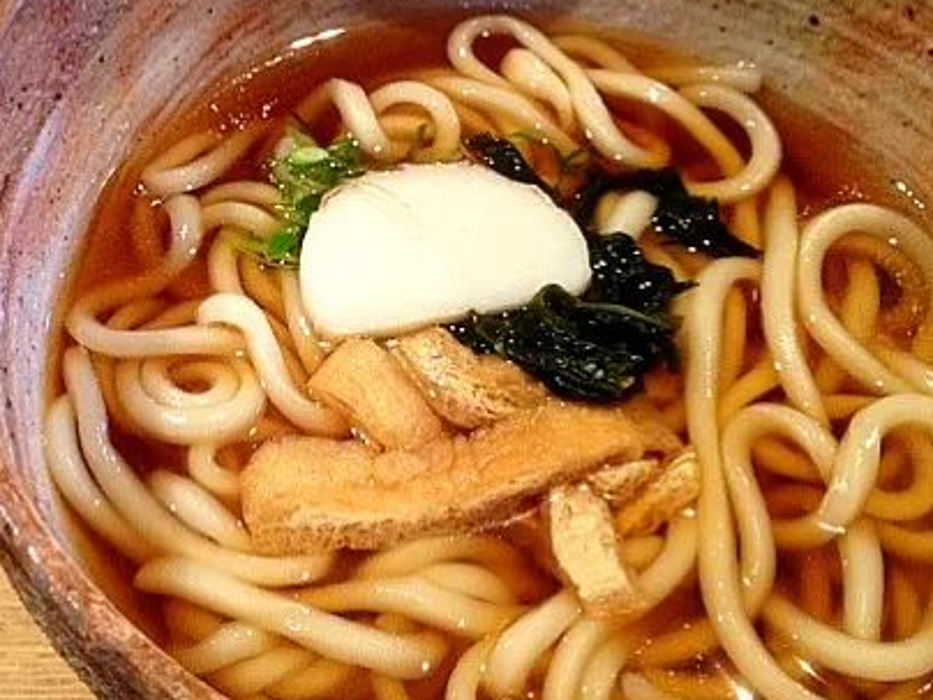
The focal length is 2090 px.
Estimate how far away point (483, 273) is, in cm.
40.8
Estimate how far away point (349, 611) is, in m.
0.387
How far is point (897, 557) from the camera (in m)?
0.392
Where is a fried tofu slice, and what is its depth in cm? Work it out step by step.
Location: (433, 477)
Endpoints: (248, 514), (673, 435)
Apparent span = sqrt((673 - 248)^2 + (514 - 435)^2) = 432 px
Physical span ≈ 8.0 cm
Distance = focal length * physical span / apparent span = 2090 * 8.0 / 432 = 38.7 cm
